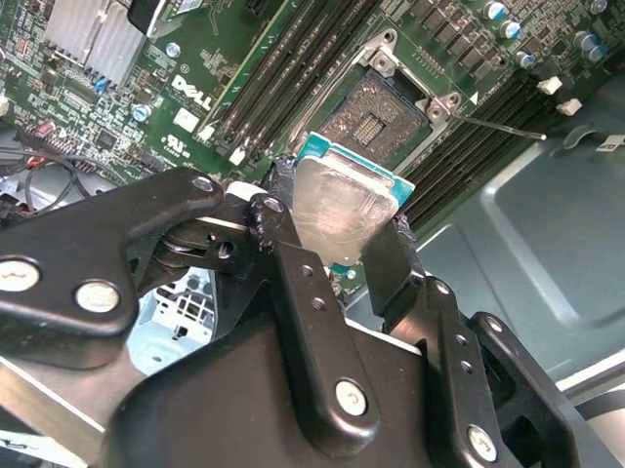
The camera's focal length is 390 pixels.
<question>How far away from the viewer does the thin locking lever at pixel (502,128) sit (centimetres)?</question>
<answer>24.4 centimetres</answer>
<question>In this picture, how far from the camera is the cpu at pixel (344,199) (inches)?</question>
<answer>5.7 inches</answer>
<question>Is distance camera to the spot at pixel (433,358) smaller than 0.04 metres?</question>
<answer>no</answer>
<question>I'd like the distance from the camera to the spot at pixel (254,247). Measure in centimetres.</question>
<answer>10.0 centimetres</answer>
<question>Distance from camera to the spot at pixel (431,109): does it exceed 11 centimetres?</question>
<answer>yes</answer>
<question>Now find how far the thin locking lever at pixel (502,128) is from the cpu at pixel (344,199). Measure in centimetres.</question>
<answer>15.7 centimetres</answer>
